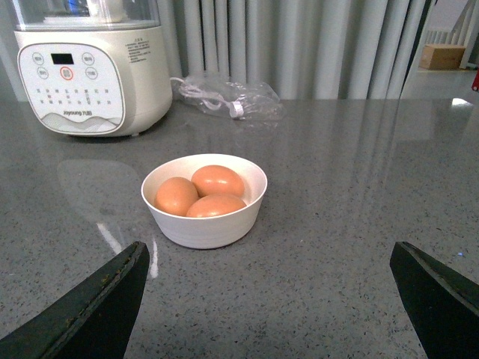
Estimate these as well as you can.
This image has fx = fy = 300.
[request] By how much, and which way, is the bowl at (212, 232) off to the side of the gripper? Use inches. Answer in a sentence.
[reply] Measured left/right from the fingertips, the bowl at (212, 232) sits 1.3 in left.
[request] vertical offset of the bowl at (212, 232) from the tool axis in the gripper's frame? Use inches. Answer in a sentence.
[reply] The TCP, moving up or down in the tool frame to center on the bowl at (212, 232), needs to go 3.6 in down.
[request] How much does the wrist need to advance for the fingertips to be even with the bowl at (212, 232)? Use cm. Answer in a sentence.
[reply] Along where the gripper points, the separation between its tips and the bowl at (212, 232) is 12.1 cm.
